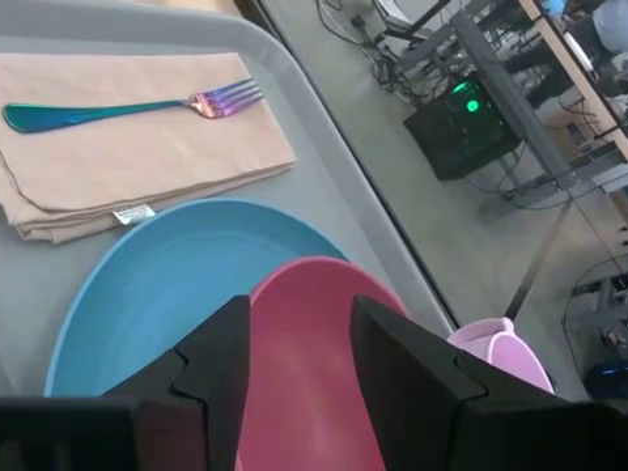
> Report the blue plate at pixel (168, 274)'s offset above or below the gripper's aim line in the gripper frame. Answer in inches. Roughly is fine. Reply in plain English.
For the arm to point straight at the blue plate at pixel (168, 274), its up/down shift in the gripper's frame is 2 in down.
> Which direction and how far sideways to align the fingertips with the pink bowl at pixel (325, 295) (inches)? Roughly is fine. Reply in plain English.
Measured left/right from the fingertips, the pink bowl at pixel (325, 295) sits 1 in right.
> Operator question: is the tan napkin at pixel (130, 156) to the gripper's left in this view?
yep
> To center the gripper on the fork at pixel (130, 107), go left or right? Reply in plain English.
The lateral correction needed for the fork at pixel (130, 107) is to the left.
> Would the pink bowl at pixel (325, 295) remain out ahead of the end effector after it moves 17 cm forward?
nope
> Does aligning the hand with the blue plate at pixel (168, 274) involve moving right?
nope
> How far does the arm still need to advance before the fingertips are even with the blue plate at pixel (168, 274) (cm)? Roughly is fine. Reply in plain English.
In the gripper's forward direction, the gap from the tips to the blue plate at pixel (168, 274) measures 13 cm.
